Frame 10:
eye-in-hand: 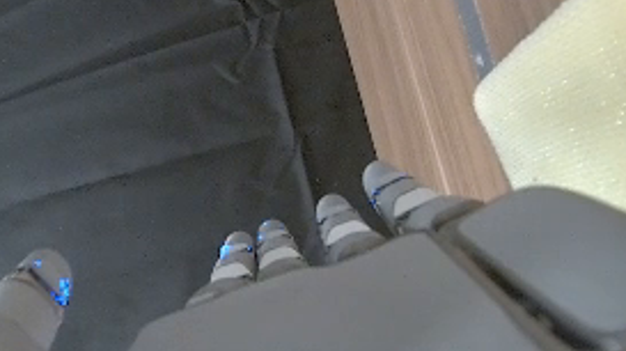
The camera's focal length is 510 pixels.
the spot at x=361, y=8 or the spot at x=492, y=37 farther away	spot at x=361, y=8
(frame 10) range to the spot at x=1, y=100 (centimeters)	48.6
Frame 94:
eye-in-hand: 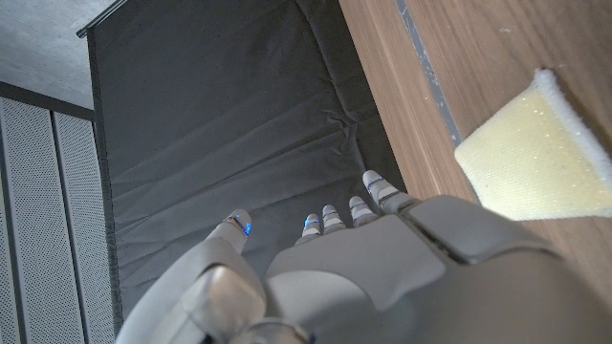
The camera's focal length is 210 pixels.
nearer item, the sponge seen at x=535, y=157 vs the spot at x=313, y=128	sponge seen at x=535, y=157
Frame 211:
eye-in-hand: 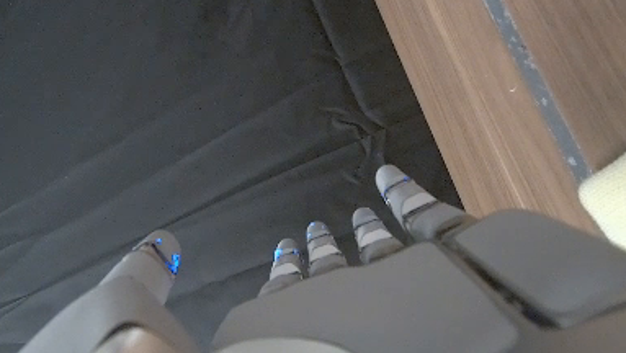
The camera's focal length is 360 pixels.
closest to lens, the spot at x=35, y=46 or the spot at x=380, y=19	spot at x=380, y=19
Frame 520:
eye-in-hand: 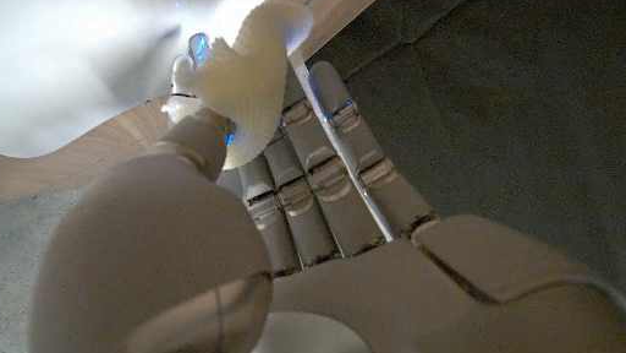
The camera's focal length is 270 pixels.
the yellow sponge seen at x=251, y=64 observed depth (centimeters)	10.4
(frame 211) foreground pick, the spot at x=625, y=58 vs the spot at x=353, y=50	spot at x=625, y=58
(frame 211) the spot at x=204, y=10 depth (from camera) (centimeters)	60.7
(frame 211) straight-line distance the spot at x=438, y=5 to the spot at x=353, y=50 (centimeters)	20.7
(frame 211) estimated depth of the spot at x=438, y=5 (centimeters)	35.3
